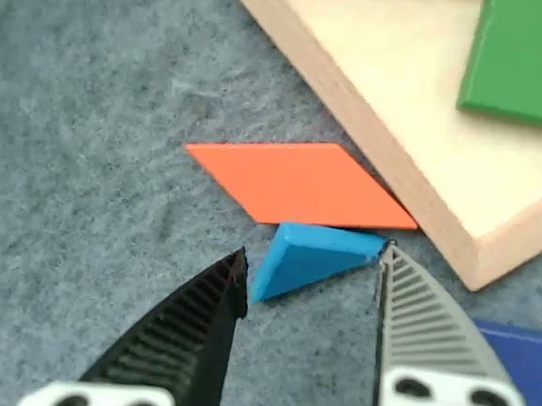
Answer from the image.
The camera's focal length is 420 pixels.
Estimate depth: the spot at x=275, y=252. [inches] 5.1 in.
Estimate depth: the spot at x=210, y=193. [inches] 5.7 in.
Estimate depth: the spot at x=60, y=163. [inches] 6.2 in.
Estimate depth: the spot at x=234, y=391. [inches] 6.0 in.
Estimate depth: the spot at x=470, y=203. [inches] 5.0 in.
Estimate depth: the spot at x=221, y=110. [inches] 5.6 in.
